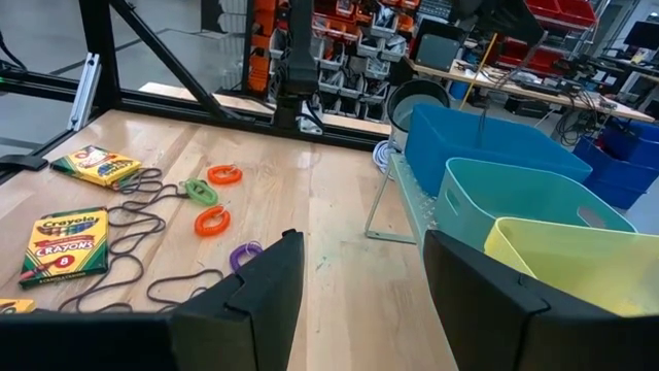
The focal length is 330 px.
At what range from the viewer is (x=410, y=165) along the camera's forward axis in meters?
0.424

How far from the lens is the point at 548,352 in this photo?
5.3 cm

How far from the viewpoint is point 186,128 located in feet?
2.226

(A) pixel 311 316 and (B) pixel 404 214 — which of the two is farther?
(B) pixel 404 214

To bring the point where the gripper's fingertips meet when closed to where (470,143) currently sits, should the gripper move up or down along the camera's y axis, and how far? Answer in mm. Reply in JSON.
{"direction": "up", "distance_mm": 77}

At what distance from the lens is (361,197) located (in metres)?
0.597

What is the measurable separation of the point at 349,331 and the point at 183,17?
523.5 cm

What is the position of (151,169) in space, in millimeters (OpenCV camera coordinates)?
(-293, -28, 540)

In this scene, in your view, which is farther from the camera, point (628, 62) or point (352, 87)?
point (628, 62)

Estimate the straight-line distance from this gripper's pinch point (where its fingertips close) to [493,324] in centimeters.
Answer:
4.8

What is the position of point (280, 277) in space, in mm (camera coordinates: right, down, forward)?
(-11, 20, 75)

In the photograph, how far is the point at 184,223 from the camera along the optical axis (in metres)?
0.457

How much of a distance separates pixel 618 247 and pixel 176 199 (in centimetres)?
51.6

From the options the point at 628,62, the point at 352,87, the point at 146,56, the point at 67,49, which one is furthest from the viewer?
the point at 628,62

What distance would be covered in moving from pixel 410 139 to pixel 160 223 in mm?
351

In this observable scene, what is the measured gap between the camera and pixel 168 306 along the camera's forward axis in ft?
1.149

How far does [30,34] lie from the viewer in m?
2.892

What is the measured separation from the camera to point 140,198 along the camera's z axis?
479mm

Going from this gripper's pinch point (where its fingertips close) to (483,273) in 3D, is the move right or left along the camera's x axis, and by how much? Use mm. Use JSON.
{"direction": "right", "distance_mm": 23}

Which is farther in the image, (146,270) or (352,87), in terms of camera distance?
(352,87)

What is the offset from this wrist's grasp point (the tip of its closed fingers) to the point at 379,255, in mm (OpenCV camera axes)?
(59, 80, 372)

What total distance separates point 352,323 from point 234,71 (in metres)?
2.741

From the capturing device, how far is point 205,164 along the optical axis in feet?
1.923

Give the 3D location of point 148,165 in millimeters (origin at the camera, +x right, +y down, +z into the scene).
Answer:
(-303, -36, 549)

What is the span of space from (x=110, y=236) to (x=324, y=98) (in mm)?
2061

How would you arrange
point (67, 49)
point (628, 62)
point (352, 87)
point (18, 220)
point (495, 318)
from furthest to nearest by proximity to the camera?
point (628, 62) > point (67, 49) > point (352, 87) > point (18, 220) > point (495, 318)

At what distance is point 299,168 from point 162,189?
240 millimetres
